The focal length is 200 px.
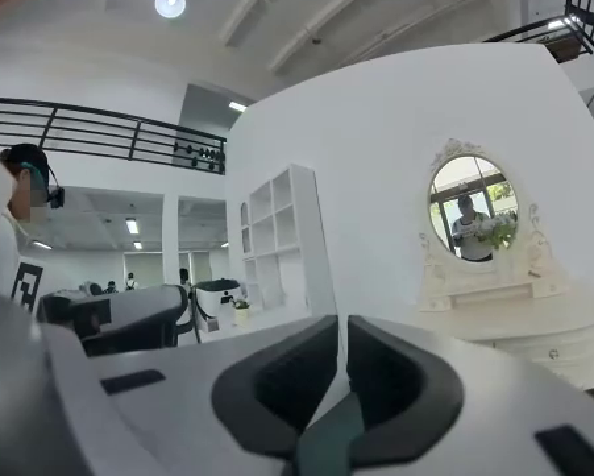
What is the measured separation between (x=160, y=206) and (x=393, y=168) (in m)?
3.52

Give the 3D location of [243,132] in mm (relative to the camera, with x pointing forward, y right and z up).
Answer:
(2980, -926, 1662)

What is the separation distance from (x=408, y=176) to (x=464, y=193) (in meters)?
0.34

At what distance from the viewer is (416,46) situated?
9.940 feet

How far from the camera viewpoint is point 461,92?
2.295 ft

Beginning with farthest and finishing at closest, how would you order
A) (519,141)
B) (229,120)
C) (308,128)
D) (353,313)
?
(229,120)
(308,128)
(353,313)
(519,141)

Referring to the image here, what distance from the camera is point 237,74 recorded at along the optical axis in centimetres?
401.1

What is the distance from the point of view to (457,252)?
81.4cm

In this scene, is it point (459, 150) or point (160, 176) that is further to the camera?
point (160, 176)

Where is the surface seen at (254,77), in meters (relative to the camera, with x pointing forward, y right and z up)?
(4.261, -1.278, 4.052)

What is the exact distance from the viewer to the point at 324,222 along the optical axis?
1.59 metres

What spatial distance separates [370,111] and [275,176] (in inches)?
36.67

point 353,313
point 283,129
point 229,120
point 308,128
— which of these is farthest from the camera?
point 229,120

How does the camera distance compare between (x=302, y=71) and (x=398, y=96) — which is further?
(x=302, y=71)

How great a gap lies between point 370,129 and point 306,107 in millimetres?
901

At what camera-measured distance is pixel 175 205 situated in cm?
295.4

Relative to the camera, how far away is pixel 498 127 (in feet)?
1.92

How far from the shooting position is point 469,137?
28.18 inches

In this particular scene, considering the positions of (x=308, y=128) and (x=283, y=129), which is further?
(x=283, y=129)

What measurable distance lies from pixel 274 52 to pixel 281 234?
209.77 inches

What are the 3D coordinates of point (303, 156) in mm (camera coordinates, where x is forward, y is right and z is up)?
(1791, 43, 768)

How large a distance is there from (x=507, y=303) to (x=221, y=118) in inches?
217.08

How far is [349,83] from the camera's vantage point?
1334 millimetres
